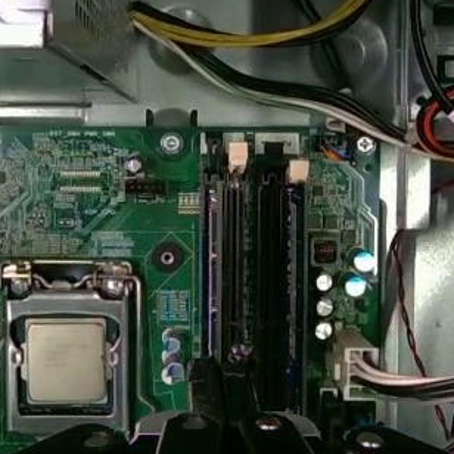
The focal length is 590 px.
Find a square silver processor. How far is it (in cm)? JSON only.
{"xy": [65, 351], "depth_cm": 21.7}
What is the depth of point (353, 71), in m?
0.229
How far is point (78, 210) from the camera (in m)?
0.221
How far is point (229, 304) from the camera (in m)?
0.217
